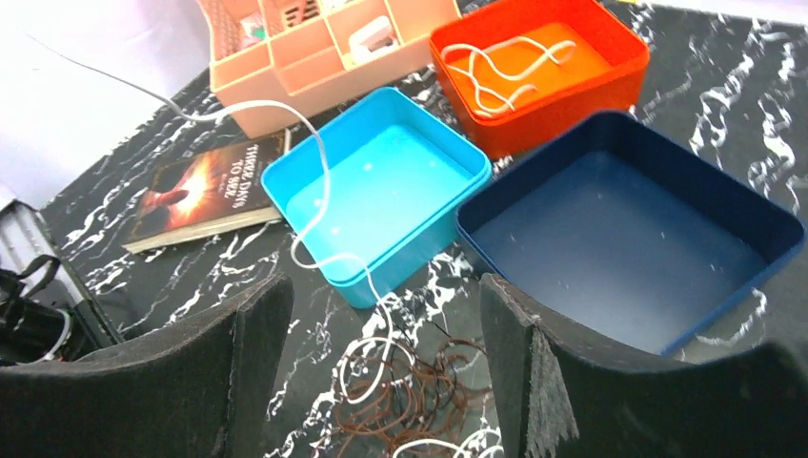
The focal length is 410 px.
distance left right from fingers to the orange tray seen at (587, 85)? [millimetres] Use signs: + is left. -189
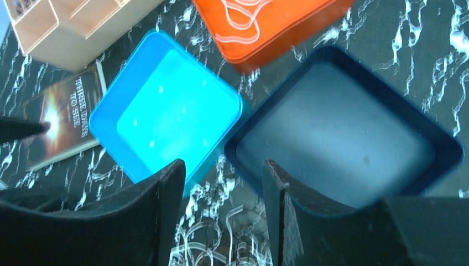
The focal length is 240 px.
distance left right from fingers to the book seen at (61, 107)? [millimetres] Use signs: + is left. 304
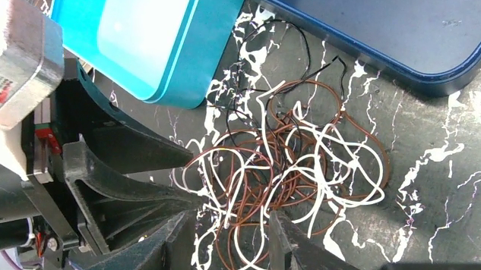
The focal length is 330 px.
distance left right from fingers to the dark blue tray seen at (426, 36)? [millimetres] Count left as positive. -128
